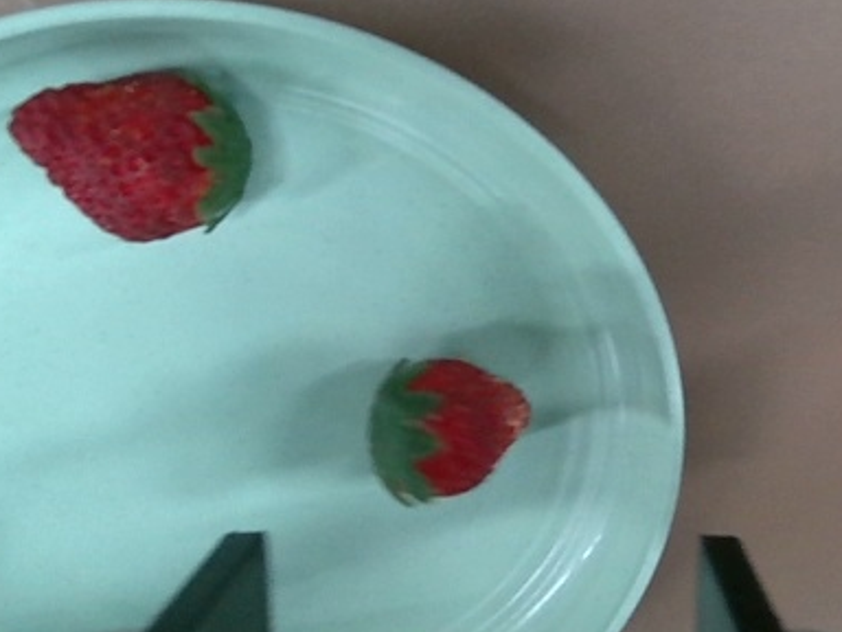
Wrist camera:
Q1. To get the strawberry at 143,150 more centred, should the arm rotate the camera a bit left?
A1. yes

Q2. After turning this image 90 degrees to the left, is the plate at 64,402 in the bottom or top half?
A2. bottom

Q3. Seen from the wrist camera, if the strawberry at 143,150 were carried over to a box held by the gripper, which way would the strawberry at 143,150 move, left or right?
A3. right

